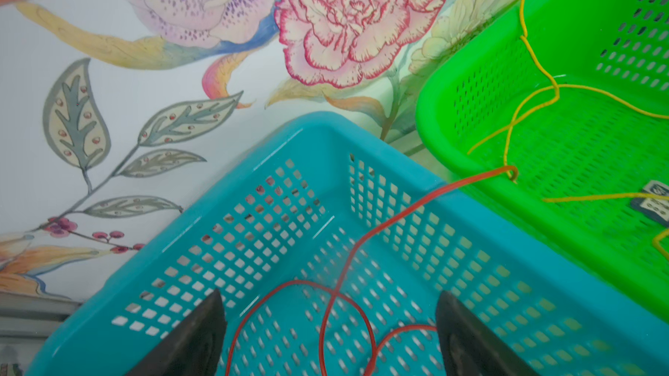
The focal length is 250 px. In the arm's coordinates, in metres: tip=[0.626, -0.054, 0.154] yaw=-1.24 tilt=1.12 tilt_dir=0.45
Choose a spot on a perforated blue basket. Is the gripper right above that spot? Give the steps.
Perforated blue basket: pixel (273, 227)
Going straight down, the gripper lands at: (371, 334)
Gap right in the image ~ -0.077 m
Gap up in the image ~ 0.075 m
Image right, in the arm's axes = (cos(yaw), sin(yaw)) = (cos(-1.24), sin(-1.24)) = (0.325, -0.946)
Image up, in the arm's axes = (-sin(yaw), cos(yaw)) = (0.946, 0.325)
Move = gap right * image right + gap up * image up = -0.077 * (0.325, -0.946) + 0.075 * (0.946, 0.325) = (0.046, 0.097) m
Target = tip + move = (0.626, -0.054) + (0.046, 0.097) = (0.672, 0.043) m
Distance to move = sqrt(0.046**2 + 0.097**2) = 0.107 m
Lined up (within 0.02 m)? 0.107 >= 0.02, so no
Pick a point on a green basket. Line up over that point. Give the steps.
Green basket: pixel (606, 15)
Going straight down, the gripper lands at: (371, 334)
Gap right in the image ~ 0.251 m
Gap up in the image ~ 0.229 m
Image right, in the arm's axes = (cos(yaw), sin(yaw)) = (cos(-1.24), sin(-1.24)) = (0.325, -0.946)
Image up, in the arm's axes = (-sin(yaw), cos(yaw)) = (0.946, 0.325)
Move = gap right * image right + gap up * image up = 0.251 * (0.325, -0.946) + 0.229 * (0.946, 0.325) = (0.298, -0.163) m
Target = tip + move = (0.626, -0.054) + (0.298, -0.163) = (0.924, -0.217) m
Distance to move = sqrt(0.298**2 + (-0.163)**2) = 0.340 m
Lined up already (within 0.02 m)? 0.340 >= 0.02, so no
